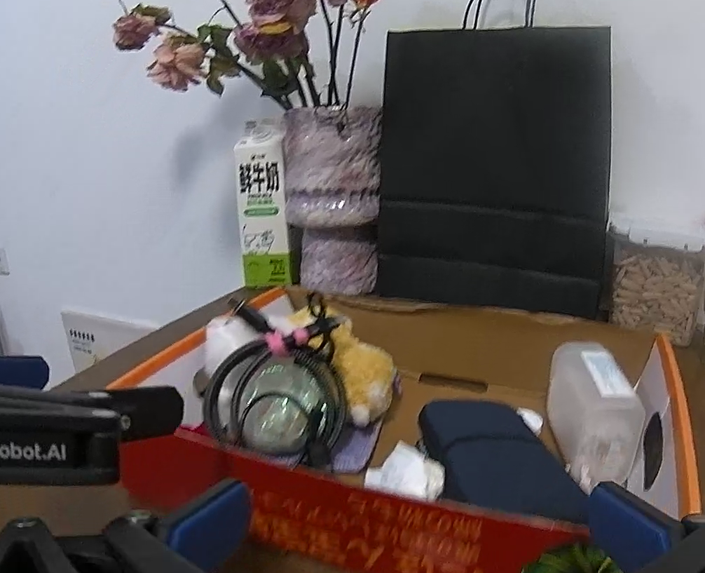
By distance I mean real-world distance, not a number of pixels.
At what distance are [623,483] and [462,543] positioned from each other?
0.153 meters

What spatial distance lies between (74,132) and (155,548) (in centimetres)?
121.6

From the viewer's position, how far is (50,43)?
40.52 inches

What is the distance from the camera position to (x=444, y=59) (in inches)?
20.74

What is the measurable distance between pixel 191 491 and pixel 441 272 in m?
0.390

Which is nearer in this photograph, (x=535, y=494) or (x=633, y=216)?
(x=535, y=494)

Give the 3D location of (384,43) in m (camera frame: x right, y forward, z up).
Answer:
(0.034, 0.656, 0.333)

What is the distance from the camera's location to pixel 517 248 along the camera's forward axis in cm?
53.4

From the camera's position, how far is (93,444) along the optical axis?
0.124m

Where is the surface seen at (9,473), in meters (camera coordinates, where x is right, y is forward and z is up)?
(-0.090, 0.106, -0.043)

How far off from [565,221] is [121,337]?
3.277 feet

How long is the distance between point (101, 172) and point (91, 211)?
0.104 metres

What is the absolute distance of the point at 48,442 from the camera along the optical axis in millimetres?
115

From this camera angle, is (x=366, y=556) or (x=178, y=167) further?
(x=178, y=167)

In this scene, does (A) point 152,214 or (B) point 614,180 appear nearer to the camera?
(B) point 614,180

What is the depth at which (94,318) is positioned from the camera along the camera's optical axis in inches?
45.91

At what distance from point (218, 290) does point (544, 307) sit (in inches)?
23.80

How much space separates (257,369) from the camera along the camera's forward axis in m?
0.323

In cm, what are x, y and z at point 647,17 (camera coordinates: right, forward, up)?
(32.9, 48.7, 33.6)

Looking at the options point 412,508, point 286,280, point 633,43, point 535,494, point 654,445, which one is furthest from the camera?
point 286,280

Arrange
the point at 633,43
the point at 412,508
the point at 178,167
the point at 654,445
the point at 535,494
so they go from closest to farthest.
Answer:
the point at 412,508 < the point at 535,494 < the point at 654,445 < the point at 633,43 < the point at 178,167

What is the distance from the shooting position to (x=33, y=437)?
0.369 feet

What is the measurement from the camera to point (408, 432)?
36.3cm
